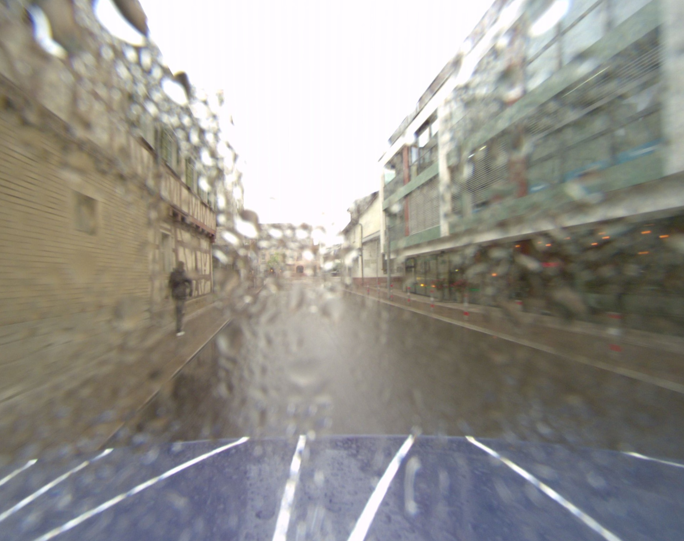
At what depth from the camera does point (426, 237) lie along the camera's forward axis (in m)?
16.0

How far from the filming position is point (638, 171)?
274 inches

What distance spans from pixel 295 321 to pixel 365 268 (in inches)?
727

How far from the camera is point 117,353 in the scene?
19.0 ft

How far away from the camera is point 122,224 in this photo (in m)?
6.21

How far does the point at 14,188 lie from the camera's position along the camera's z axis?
140 inches

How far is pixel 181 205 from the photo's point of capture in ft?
32.7

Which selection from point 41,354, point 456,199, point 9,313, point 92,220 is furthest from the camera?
point 456,199

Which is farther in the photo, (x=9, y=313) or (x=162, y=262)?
(x=162, y=262)

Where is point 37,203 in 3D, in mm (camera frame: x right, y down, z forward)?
(-4127, -910, 3914)

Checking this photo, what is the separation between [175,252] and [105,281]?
4511 mm

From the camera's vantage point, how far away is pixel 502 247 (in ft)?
47.1

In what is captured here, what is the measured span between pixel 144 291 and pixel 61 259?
2.99 m

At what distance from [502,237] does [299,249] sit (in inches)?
2376

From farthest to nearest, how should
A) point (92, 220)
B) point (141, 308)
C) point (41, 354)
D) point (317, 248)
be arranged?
1. point (317, 248)
2. point (141, 308)
3. point (92, 220)
4. point (41, 354)

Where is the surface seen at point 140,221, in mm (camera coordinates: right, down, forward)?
(-4739, -1136, 7046)

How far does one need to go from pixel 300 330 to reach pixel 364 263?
64.5 feet

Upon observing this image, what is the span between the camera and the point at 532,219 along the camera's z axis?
9.96 m

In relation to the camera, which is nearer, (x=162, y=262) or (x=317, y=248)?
(x=162, y=262)

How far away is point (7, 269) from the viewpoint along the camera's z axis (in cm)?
341

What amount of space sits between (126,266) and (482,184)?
37.9 ft

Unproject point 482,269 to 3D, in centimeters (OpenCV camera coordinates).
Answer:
(574, -3, 1443)

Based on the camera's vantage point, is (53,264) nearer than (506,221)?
Yes
